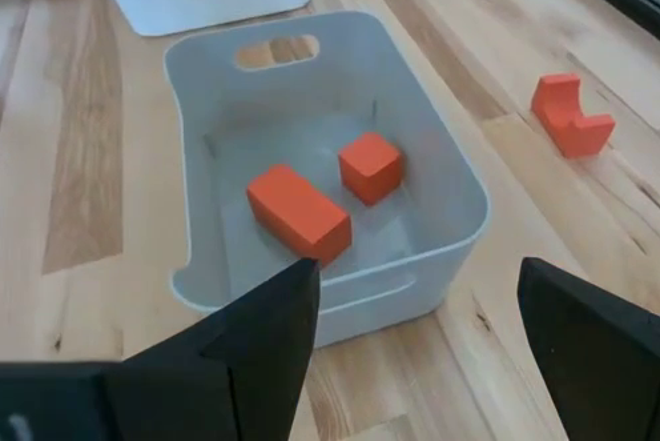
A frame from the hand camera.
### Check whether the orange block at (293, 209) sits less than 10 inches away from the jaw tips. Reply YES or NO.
YES

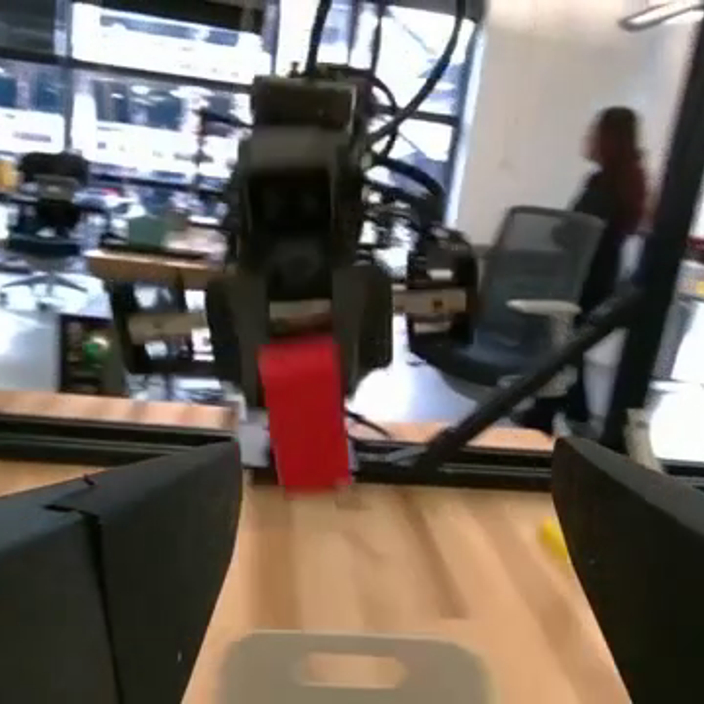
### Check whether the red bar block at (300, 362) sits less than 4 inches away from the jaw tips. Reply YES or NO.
NO

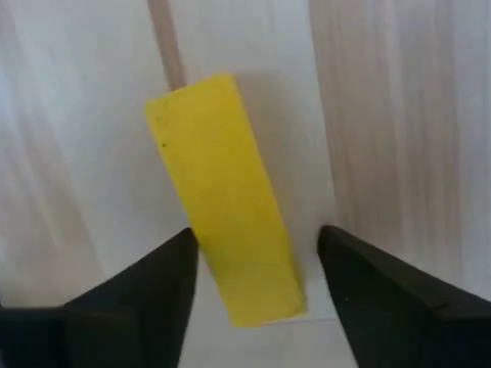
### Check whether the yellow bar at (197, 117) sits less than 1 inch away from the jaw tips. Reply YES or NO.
NO

